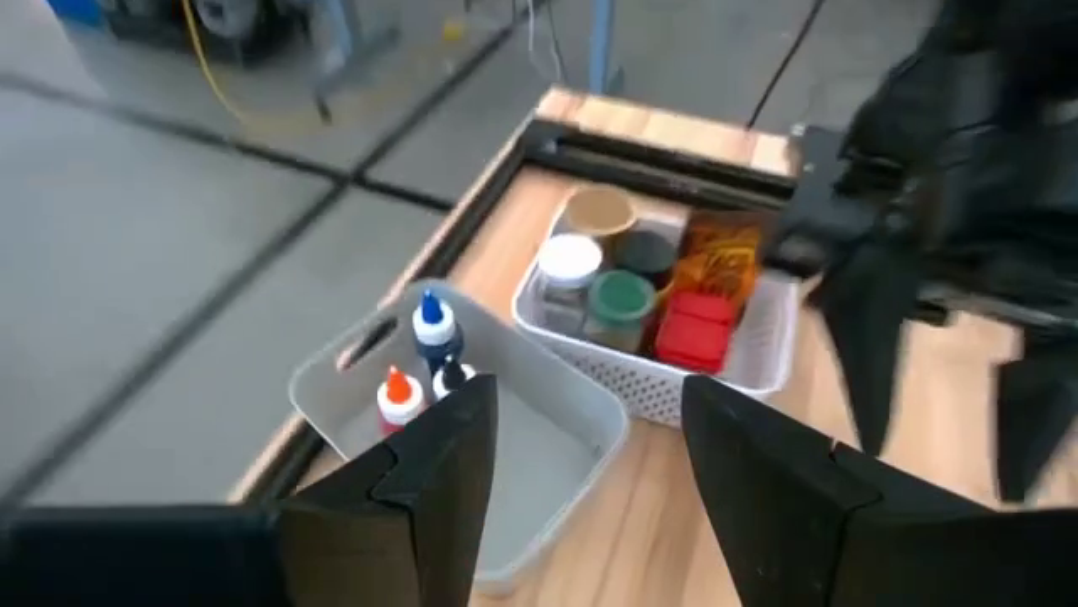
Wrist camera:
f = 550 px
Prompt: Does the red box located at [698, 319] have a width smaller than 10 cm?
A. Yes
B. No
Response: A.

Prompt: In the picture, would the white slotted bin located at [637, 378] be moved right or left to get to the blue-capped bottle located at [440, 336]?
A. right
B. left
Response: B.

Prompt: Which horizontal direction does the red box located at [698, 319] take toward the blue-capped bottle in this image, right or left?
A. left
B. right
Response: A.

